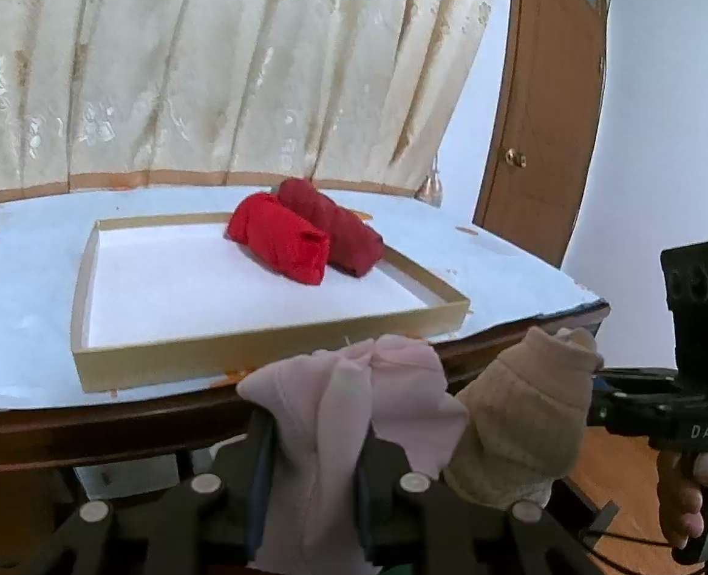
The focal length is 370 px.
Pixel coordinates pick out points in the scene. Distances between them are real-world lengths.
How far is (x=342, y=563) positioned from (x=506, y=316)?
338 millimetres

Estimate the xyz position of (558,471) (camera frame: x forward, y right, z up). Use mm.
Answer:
(133, 95, -79)

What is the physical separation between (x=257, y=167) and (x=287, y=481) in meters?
0.725

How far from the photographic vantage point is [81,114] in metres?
0.472

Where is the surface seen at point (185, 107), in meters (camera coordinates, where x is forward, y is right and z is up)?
(0.582, -0.300, 0.343)

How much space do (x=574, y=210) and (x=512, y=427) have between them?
1.908m

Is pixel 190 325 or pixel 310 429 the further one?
pixel 190 325

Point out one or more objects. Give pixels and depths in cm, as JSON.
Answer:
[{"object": "pink underwear", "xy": [322, 451], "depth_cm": 8.8}, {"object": "tray", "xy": [262, 342], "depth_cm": 21.4}]

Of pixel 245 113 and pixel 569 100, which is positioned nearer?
pixel 245 113

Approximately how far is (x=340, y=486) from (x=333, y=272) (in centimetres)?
31.3

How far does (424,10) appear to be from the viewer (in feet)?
2.248

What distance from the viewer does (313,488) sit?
0.090 meters

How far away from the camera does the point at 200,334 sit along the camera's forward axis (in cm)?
24.3

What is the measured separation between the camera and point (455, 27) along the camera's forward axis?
0.743 metres

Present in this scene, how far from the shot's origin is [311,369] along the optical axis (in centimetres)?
10.6

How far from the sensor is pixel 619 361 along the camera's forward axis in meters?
1.541

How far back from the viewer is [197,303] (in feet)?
0.918

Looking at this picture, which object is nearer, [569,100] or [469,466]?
[469,466]
